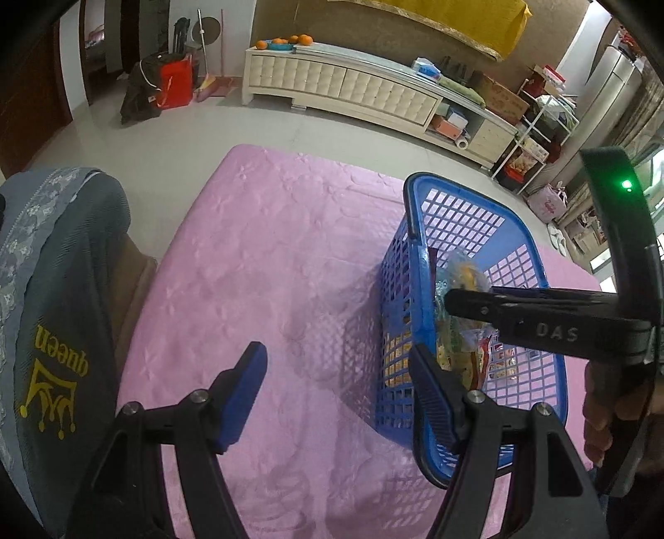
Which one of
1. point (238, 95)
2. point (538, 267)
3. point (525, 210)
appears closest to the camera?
point (538, 267)

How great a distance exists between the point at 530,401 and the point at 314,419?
0.695 feet

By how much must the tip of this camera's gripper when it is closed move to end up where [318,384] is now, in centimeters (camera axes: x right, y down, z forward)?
(-1.6, 6.5, 9.5)

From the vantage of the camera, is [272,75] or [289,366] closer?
[289,366]

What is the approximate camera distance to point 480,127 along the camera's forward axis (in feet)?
3.782

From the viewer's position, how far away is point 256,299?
25.1cm

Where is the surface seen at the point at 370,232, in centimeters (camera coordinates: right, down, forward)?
(4.6, -6.0, 33.2)

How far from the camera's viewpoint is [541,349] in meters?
0.078

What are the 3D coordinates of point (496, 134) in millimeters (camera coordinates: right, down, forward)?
(998, -897, 1164)

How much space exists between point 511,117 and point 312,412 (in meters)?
1.800

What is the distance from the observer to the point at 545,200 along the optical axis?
1276mm

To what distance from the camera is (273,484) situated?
0.549 feet

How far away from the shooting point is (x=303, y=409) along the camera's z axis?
0.211 meters

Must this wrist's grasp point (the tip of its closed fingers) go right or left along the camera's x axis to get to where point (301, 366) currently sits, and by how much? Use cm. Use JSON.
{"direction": "left", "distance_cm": 3.2}

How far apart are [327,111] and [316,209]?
4.302ft

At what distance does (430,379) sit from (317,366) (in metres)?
0.163

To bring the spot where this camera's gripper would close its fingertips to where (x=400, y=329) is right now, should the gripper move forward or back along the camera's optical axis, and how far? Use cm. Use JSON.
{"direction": "forward", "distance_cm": 6.9}

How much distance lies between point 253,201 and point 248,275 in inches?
4.37

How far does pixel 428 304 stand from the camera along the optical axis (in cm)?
15.0

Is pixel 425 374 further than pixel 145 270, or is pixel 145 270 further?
pixel 145 270

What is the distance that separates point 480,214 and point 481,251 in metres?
0.061

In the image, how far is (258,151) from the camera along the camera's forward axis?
0.365 meters

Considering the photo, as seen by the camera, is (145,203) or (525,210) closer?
(145,203)

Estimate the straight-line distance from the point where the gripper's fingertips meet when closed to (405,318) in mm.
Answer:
81

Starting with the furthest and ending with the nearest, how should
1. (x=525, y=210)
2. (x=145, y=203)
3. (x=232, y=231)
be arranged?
(x=525, y=210)
(x=145, y=203)
(x=232, y=231)

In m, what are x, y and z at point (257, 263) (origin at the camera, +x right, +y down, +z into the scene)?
(-0.086, -0.016, 0.271)

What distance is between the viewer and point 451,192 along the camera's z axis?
0.231 meters
